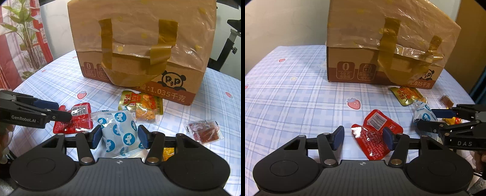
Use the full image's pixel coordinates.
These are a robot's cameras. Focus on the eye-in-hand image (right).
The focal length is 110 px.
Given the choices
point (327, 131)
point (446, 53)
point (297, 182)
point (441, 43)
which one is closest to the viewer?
point (297, 182)

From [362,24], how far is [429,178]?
0.208 m

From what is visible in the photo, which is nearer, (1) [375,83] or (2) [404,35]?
(2) [404,35]

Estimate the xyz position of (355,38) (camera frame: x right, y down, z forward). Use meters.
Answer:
(-0.017, -0.109, 0.175)

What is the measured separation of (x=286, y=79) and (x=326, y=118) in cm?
16.0

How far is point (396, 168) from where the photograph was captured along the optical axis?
0.054m

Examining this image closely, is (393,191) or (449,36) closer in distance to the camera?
(393,191)

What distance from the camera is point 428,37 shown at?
17.9 cm

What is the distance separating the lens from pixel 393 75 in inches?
8.67

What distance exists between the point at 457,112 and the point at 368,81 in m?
0.207

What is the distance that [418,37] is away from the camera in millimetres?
179

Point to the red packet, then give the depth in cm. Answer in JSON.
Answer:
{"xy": [376, 135], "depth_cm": 16.4}

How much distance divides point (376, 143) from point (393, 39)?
0.593ft

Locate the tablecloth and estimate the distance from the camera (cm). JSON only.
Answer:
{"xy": [290, 98], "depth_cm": 19.1}

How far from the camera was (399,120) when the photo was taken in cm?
20.2

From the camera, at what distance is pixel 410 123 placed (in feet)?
0.659

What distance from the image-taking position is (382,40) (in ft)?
0.597

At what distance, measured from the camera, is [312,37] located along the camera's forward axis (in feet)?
3.085

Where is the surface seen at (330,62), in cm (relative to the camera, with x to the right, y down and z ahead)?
(-6.9, -7.4, 20.6)
